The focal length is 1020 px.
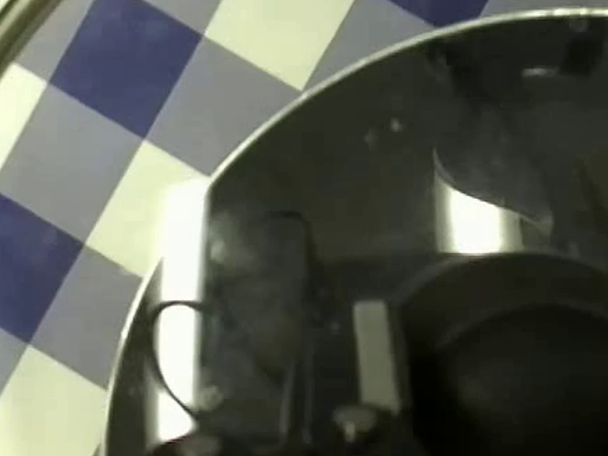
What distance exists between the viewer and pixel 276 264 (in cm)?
20.7

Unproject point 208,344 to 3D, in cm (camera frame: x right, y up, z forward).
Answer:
(-1.9, -2.4, 20.8)

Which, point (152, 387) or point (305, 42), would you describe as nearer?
point (152, 387)

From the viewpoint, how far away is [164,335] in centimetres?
21.0

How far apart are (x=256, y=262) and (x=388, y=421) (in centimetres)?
8.7

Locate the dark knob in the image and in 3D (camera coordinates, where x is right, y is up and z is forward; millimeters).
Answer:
(543, 395), at (35, -25, 147)

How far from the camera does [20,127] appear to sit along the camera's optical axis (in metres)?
0.379

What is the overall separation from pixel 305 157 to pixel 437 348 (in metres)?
0.067

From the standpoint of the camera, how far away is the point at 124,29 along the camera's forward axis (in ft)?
1.223

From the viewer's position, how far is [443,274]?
0.170 meters

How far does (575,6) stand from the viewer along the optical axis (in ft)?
1.156

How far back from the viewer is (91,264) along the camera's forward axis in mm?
377

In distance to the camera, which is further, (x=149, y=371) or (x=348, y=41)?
(x=348, y=41)

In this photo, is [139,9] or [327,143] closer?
[327,143]

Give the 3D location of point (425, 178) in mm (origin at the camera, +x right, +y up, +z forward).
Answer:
(24, 10, 205)

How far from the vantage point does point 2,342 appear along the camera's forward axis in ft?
1.254

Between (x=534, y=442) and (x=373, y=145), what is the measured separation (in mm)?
80

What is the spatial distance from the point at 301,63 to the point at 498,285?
0.716 ft
